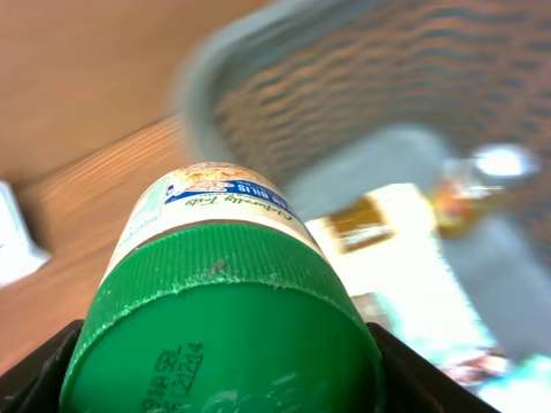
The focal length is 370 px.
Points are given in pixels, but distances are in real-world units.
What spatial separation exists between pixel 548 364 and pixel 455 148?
24.2cm

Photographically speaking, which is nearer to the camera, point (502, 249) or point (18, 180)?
point (502, 249)

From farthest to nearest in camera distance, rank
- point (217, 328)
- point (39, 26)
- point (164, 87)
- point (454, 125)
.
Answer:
point (164, 87) > point (454, 125) > point (39, 26) > point (217, 328)

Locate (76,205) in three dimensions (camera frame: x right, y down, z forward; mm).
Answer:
(-315, -1, 559)

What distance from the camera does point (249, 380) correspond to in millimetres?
65

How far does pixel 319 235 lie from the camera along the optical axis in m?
0.447

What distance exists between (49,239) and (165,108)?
0.274m

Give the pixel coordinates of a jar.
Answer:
[216,281]

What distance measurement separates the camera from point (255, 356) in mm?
65

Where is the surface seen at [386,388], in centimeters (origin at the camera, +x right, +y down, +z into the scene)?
(1.9, 3.2, 6.8)

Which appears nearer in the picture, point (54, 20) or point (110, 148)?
point (54, 20)

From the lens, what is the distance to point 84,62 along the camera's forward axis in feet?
1.421

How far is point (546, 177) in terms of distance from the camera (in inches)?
14.42

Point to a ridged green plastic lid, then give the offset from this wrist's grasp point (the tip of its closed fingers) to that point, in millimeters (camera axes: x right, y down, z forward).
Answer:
(222,343), offset (1, -10, -30)

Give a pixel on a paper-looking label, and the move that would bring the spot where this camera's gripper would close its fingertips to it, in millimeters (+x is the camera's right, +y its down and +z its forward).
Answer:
(211, 197), offset (-6, -37, -3)

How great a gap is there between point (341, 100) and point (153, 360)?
1.248 ft

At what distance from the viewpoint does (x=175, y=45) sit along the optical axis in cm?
47.2

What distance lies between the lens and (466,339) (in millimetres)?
383

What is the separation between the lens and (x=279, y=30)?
0.278 m

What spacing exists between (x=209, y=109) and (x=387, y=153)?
284 mm
